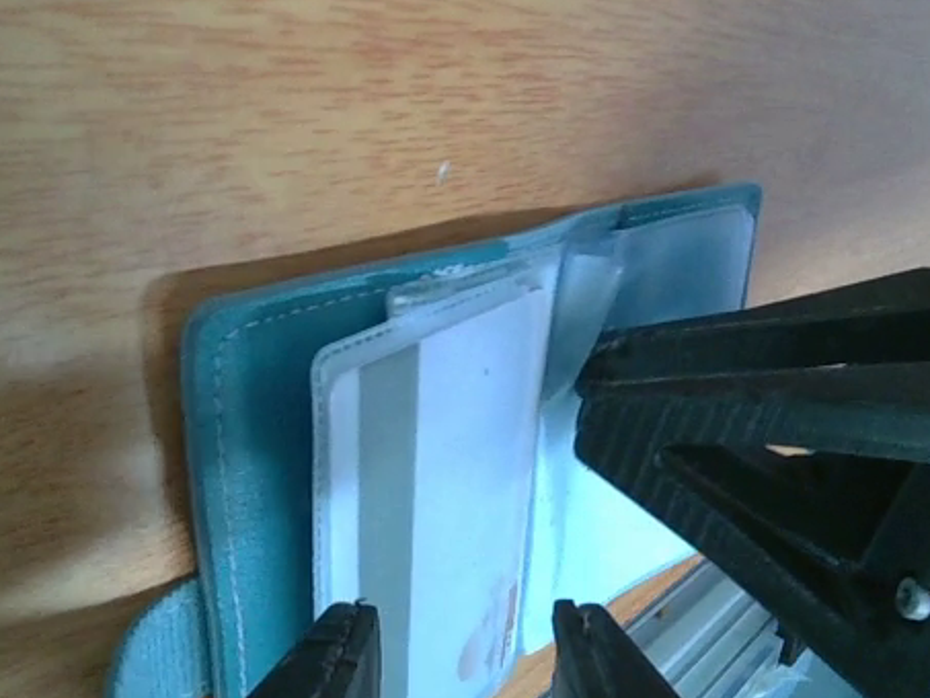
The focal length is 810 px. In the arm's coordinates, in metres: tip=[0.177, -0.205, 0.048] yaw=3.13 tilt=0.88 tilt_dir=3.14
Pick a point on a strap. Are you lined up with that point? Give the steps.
Strap: at (161, 674)
Going straight down, the gripper lands at: (314, 548)
Error right in the picture ≈ -0.021 m
Error up in the picture ≈ -0.015 m
Picture right, in the arm's axes = (cos(yaw), sin(yaw)) = (cos(3.13), sin(3.13)) = (-1.000, 0.012)
Picture up, in the arm's axes = (-sin(yaw), cos(yaw)) = (-0.012, -1.000)
Move = error right * picture right + error up * picture up = -0.021 * (-1.000, 0.012) + (-0.015) * (-0.012, -1.000) = (0.021, 0.015) m
Target = tip + move = (0.177, -0.205) + (0.021, 0.015) = (0.198, -0.190) m
Length of the move = sqrt(0.021^2 + 0.015^2) = 0.026 m
Lined up (within 0.02 m)? 0.026 >= 0.02, so no
